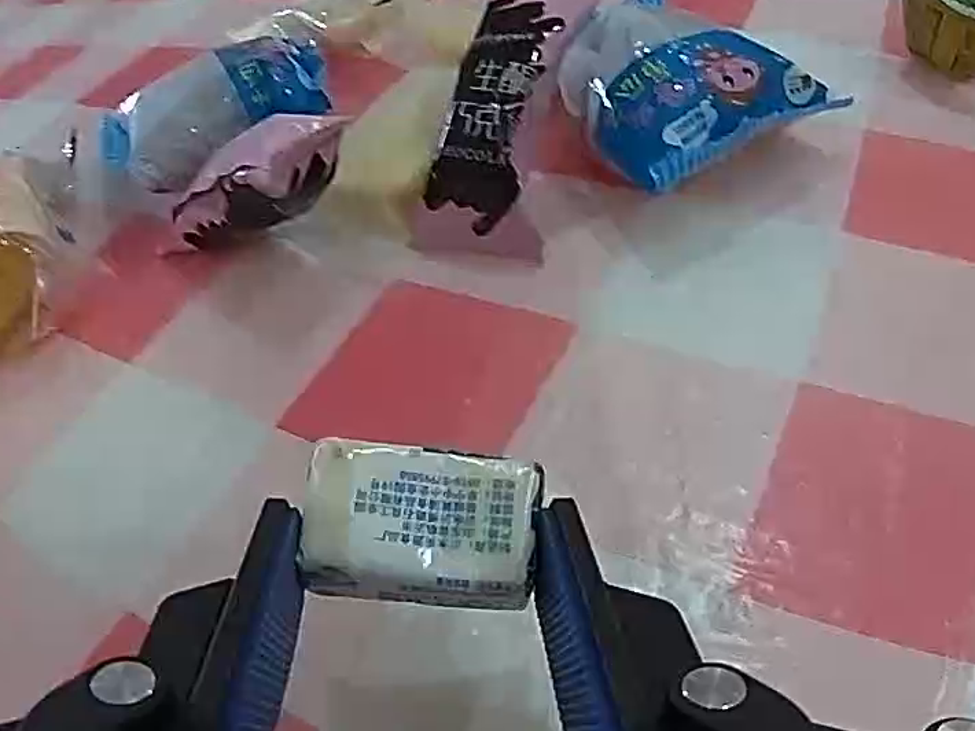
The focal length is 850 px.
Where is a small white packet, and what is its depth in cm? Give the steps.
Pixel: (423, 525)
Edge pixels: (409, 604), (426, 449)
Span in pixels = sqrt((426 - 409)**2 + (604 - 449)**2) = 156 px
Real span ~ 2.4 cm
Depth = focal length * real span / span in pixels = 850 * 2.4 / 156 = 13.1 cm
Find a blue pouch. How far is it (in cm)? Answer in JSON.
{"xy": [691, 99], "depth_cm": 21.5}
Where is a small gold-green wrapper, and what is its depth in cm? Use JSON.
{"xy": [959, 24], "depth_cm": 23.3}
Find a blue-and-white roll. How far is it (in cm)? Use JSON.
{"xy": [210, 106], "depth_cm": 26.7}
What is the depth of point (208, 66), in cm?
28.4
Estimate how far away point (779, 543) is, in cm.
15.3
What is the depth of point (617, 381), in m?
0.192
